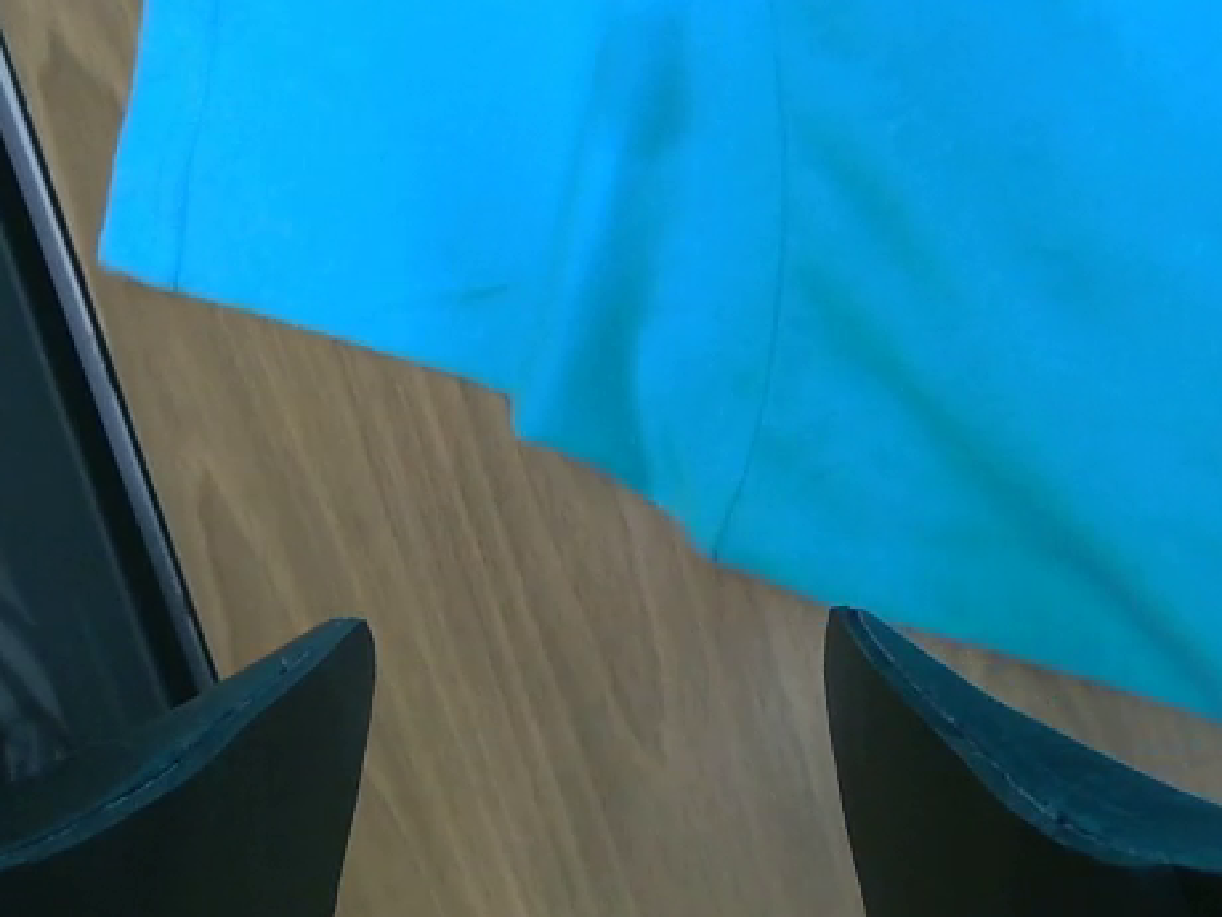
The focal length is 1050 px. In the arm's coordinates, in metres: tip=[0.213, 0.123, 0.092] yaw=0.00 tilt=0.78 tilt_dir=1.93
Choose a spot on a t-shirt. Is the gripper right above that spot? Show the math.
T-shirt: pixel (973, 227)
Going straight down, the gripper lands at: (715, 548)
Error right in the image: about 0.048 m
Error up in the image: about 0.060 m
Image right, in the arm's axes = (cos(yaw), sin(yaw)) = (cos(0.00), sin(0.00)) = (1.000, 0.000)
Image up, in the arm's axes = (-sin(yaw), cos(yaw)) = (0.000, 1.000)
Move = error right * image right + error up * image up = 0.048 * (1.000, 0.000) + 0.060 * (0.000, 1.000) = (0.048, 0.060) m
New position = tip + move = (0.213, 0.123) + (0.048, 0.060) = (0.261, 0.183) m
Distance to move = sqrt(0.048^2 + 0.060^2) = 0.077 m
Lined up (within 0.02 m)? 0.077 >= 0.02, so no
